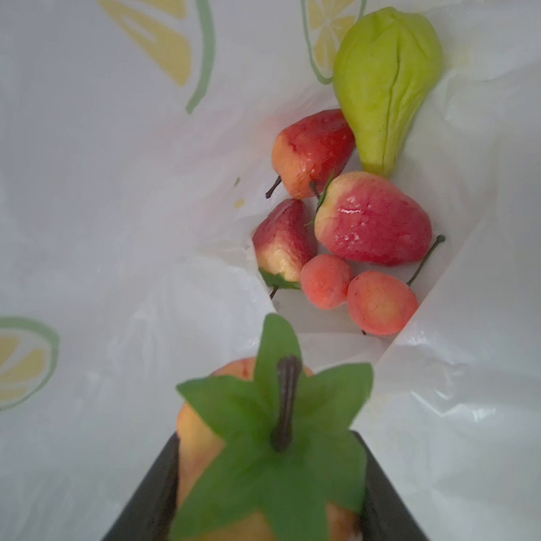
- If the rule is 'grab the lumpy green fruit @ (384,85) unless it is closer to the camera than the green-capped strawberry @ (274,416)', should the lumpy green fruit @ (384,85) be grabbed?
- yes
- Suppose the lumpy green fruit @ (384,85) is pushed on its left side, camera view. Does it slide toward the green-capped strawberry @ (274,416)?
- no
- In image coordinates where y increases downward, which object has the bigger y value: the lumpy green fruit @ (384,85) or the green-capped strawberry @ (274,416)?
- the green-capped strawberry
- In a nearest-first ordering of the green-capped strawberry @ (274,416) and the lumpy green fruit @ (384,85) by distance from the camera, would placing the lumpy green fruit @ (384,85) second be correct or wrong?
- correct
